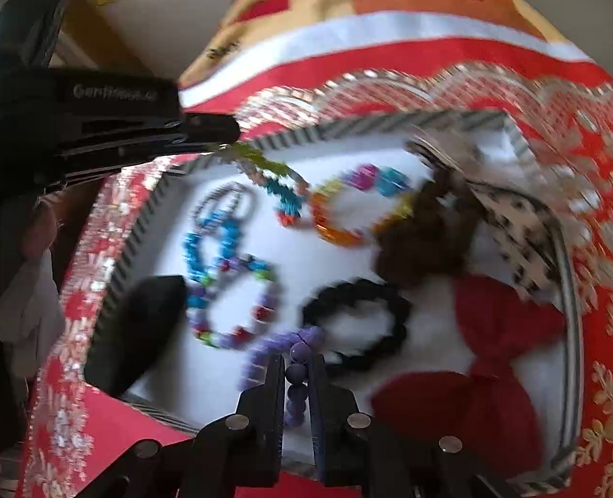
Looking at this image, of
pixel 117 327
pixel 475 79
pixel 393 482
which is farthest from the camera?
pixel 475 79

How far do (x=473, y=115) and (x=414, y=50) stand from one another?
0.367 ft

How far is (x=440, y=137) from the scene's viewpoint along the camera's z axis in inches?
6.66

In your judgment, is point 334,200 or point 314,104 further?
point 314,104

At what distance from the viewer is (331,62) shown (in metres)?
0.258

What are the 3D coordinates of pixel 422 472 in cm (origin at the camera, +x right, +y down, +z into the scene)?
(3.2, 5.6, 5.6)

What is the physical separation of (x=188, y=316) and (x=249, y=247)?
0.072m

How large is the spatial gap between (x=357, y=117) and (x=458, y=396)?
0.634 feet

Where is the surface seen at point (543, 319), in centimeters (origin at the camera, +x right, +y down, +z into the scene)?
(10.8, 2.6, 9.9)

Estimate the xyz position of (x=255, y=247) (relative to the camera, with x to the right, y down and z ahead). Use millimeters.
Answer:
(-38, -1, 221)

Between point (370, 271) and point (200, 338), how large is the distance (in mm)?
124

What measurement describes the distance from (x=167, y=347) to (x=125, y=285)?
0.084 metres

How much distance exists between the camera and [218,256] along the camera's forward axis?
232mm

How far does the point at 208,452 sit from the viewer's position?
0.057 m

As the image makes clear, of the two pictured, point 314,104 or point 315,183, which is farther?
point 314,104

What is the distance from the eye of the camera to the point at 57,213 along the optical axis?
1.501 ft

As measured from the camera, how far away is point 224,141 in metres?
0.159

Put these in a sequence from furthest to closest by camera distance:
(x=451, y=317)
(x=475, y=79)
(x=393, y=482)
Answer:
(x=475, y=79) → (x=451, y=317) → (x=393, y=482)

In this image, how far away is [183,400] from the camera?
175 mm

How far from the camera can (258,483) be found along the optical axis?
57 mm

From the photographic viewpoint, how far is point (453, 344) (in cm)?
13.5

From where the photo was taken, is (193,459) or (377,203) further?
(377,203)
